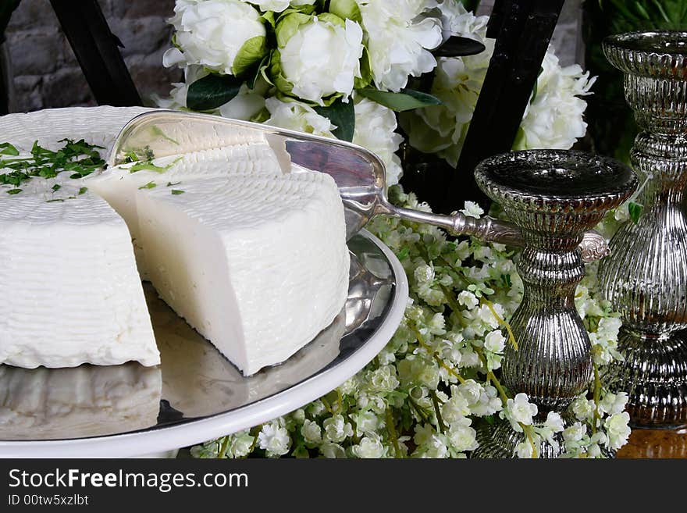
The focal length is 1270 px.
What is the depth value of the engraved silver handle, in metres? It's roughly 0.641 metres from the lens.
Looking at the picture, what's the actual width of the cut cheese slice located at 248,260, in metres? Something like 0.083 metres.
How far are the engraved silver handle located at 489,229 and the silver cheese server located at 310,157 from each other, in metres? My estimate is 0.103 metres.
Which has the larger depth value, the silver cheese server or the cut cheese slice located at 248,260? That's the silver cheese server.
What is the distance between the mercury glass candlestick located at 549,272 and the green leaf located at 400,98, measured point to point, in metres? I get 0.147 metres.
